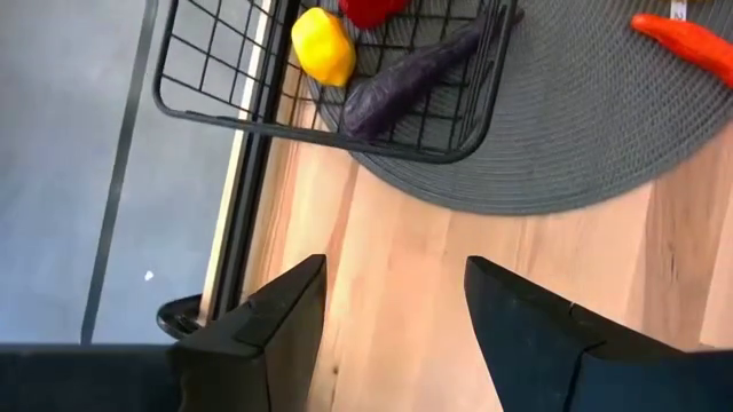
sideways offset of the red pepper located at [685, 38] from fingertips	Right by 20cm.
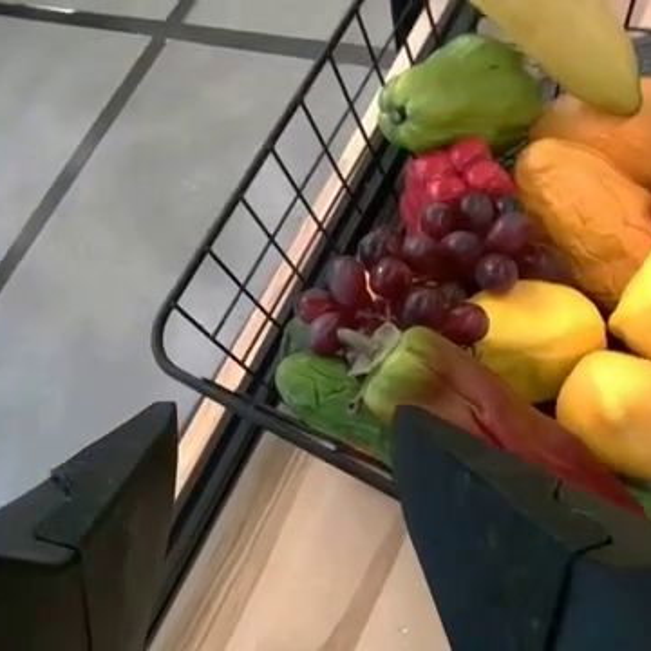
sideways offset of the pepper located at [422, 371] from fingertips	Right by 5cm.
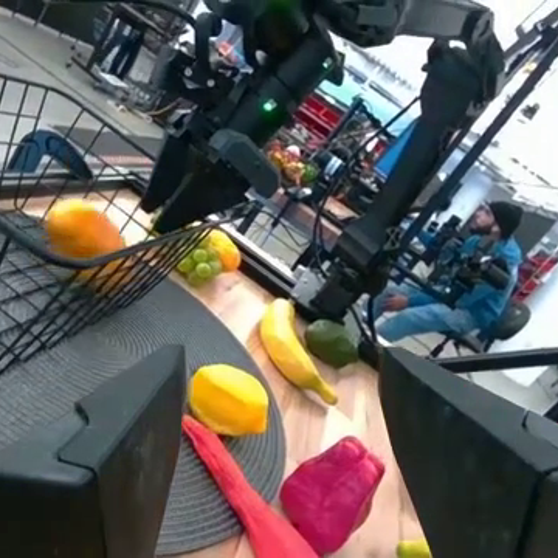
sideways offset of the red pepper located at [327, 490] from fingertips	Right by 5cm.
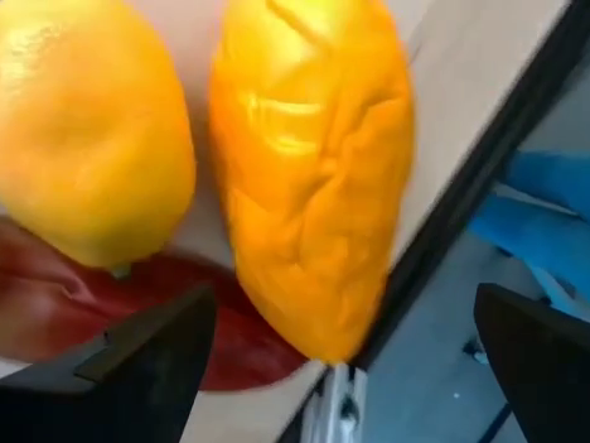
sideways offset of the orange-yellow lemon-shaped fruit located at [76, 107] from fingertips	Left by 6cm.
